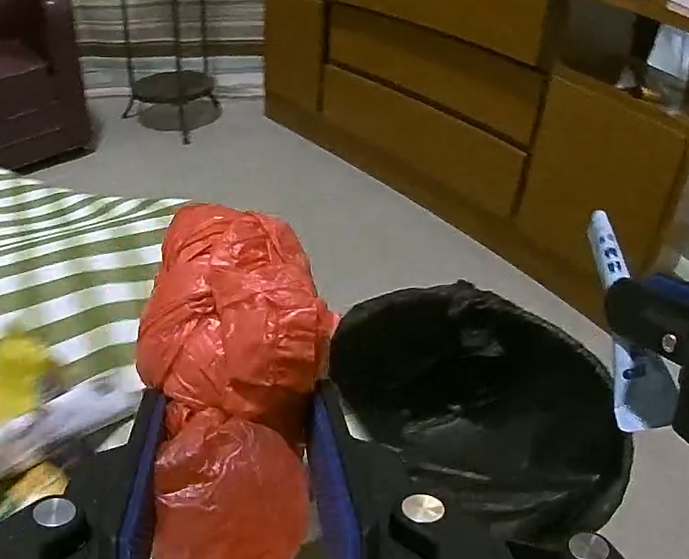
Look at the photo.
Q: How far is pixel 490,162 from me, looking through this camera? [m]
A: 1.248 m
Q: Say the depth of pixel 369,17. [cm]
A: 132.9 cm
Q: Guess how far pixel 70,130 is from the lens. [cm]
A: 152.2 cm
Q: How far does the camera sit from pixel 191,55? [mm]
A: 1859 mm
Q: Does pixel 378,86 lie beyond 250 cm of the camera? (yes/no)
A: no
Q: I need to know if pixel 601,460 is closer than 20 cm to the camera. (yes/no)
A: no
